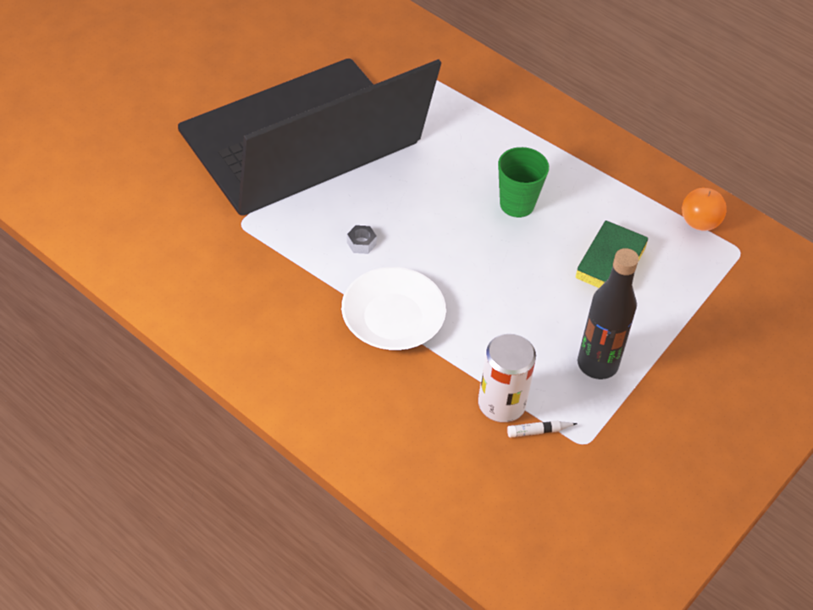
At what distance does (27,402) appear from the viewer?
9.489 feet

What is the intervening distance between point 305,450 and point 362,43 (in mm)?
810

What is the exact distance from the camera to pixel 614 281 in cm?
174.3

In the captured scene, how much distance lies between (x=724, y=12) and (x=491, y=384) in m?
2.355

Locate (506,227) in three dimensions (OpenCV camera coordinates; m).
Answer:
(0.151, -0.118, 2.050)

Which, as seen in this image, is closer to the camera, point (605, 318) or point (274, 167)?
point (605, 318)

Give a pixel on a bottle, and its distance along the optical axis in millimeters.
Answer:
(610, 319), 1777 millimeters

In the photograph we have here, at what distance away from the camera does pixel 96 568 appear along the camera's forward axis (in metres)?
2.663

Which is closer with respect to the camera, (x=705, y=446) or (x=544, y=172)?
(x=705, y=446)

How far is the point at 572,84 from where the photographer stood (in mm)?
3581

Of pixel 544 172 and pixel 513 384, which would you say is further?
pixel 544 172

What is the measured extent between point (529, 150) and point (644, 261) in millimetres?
241

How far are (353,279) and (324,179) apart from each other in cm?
19.5

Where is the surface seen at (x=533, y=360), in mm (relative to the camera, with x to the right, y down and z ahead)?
(165, 72, 1751)

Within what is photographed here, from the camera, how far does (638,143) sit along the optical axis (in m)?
2.173

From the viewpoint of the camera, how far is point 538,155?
2.030 metres

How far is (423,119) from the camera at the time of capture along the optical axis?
2089mm

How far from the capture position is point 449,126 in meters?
2.176

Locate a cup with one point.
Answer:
(521, 180)
